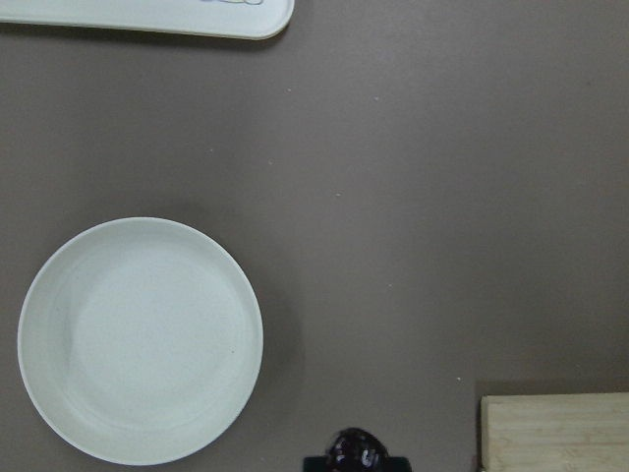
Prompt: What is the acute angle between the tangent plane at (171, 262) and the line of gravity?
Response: 87°.

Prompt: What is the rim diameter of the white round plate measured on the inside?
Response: 19 centimeters.

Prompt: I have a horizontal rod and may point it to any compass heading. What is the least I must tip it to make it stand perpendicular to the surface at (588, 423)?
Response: 89°.

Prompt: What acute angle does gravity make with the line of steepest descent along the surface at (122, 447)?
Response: 38°.

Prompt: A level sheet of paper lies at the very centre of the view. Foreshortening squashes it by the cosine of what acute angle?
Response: 3°.

